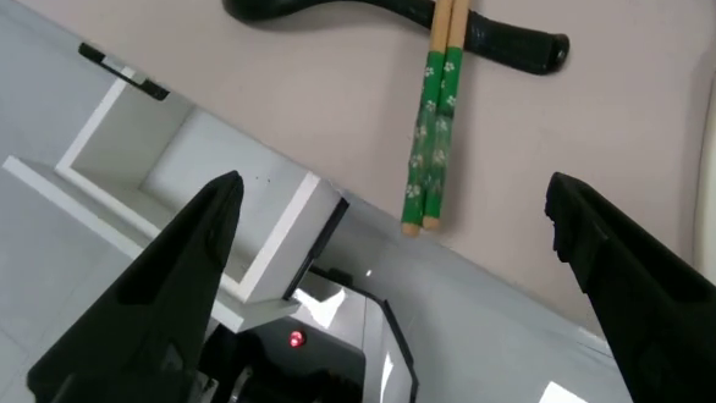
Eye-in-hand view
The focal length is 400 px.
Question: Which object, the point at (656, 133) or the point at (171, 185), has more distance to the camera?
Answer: The point at (171, 185).

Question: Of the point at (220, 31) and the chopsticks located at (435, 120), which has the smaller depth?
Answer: The chopsticks located at (435, 120).

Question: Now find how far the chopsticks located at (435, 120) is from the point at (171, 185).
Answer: Approx. 598 mm.

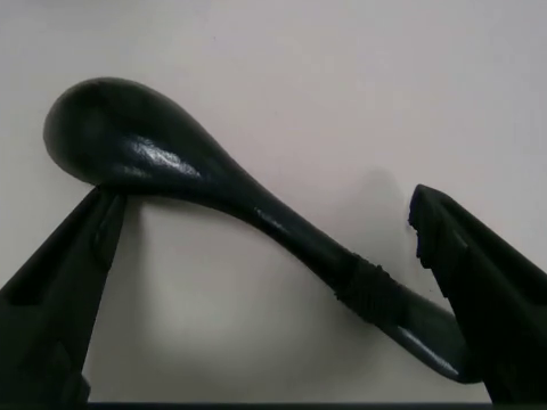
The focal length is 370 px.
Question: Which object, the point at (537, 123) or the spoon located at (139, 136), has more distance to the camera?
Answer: The point at (537, 123).

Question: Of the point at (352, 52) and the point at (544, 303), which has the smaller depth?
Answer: The point at (544, 303).

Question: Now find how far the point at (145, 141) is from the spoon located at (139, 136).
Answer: Approx. 2 mm.

